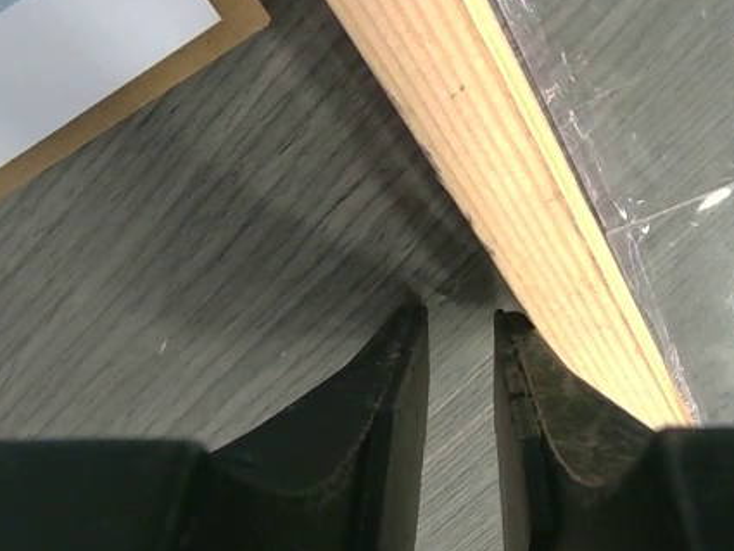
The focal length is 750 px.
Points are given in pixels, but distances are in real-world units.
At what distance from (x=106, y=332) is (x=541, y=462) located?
9.1 centimetres

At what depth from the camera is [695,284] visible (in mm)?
160

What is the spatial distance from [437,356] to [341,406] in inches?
2.61

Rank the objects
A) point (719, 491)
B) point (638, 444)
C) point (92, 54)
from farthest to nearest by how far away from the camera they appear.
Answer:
point (92, 54)
point (638, 444)
point (719, 491)

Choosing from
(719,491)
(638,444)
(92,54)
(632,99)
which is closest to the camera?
(719,491)

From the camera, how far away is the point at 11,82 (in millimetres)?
105

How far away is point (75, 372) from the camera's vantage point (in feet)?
0.467

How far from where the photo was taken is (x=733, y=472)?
0.032 m

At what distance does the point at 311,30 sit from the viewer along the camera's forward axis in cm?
11.3

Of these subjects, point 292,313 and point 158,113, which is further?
point 292,313

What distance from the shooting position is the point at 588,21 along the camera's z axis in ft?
0.391

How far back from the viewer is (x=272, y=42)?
0.113m

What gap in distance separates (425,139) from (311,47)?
24mm

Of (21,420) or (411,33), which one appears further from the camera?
(21,420)

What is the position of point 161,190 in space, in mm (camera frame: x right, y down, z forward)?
(-32, -14, 124)

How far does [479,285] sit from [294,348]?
38 millimetres

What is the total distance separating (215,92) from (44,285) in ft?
0.145

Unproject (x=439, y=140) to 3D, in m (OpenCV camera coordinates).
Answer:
(0.010, -0.019, 0.105)

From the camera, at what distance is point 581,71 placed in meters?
0.124

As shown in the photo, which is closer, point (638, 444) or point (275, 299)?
point (638, 444)

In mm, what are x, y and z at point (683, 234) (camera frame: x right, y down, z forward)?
(67, -9, 151)

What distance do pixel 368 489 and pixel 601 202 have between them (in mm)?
90

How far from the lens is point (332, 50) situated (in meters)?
0.115
